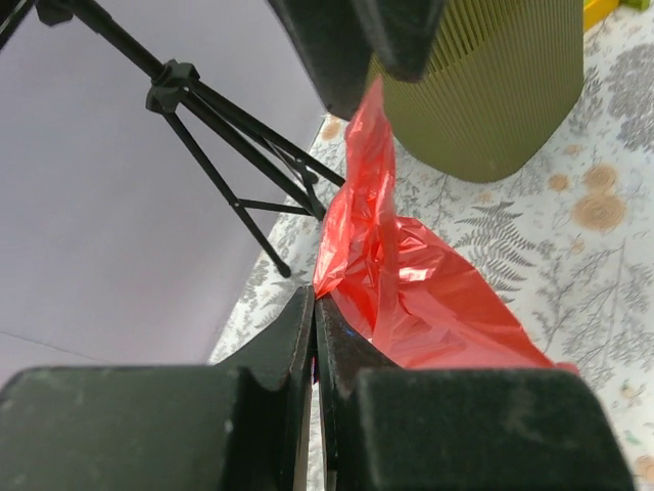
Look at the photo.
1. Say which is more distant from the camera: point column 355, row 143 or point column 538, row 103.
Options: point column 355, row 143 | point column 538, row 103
point column 538, row 103
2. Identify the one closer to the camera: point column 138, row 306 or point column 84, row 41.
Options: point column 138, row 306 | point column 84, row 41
point column 84, row 41
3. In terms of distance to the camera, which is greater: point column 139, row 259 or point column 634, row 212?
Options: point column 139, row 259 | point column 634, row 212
point column 139, row 259
